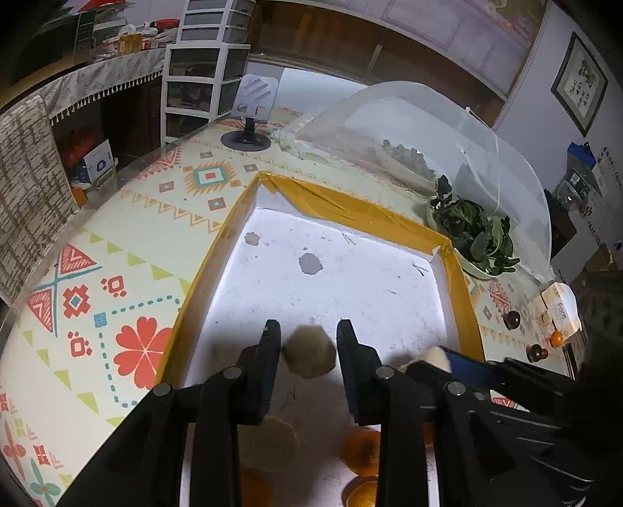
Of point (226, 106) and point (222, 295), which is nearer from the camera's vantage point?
point (222, 295)

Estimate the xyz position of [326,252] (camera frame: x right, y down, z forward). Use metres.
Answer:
(0.017, -0.012, 0.232)

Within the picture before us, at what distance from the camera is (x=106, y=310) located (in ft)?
0.44

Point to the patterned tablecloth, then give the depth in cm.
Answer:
(116, 242), 17.0 cm

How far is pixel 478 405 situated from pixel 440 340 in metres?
0.17

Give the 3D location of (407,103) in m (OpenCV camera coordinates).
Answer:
(0.189, -0.309, 0.354)

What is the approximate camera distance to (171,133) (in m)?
1.11

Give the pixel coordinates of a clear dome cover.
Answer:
(428, 129)

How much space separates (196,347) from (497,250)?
0.40 meters

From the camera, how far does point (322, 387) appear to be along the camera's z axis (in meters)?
0.15

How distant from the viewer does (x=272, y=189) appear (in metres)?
0.23

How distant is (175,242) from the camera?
192mm

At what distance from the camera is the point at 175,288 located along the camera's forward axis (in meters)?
0.17

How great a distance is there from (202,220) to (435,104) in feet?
1.57

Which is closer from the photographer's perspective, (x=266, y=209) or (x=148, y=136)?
(x=266, y=209)

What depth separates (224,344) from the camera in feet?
0.50

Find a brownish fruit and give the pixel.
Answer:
[309, 353]

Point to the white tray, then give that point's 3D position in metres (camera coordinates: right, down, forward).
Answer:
(350, 281), at (0.038, 0.015, 0.219)

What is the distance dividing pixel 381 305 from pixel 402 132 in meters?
0.38

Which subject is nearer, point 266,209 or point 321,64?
point 266,209

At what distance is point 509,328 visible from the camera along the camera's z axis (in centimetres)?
25.2
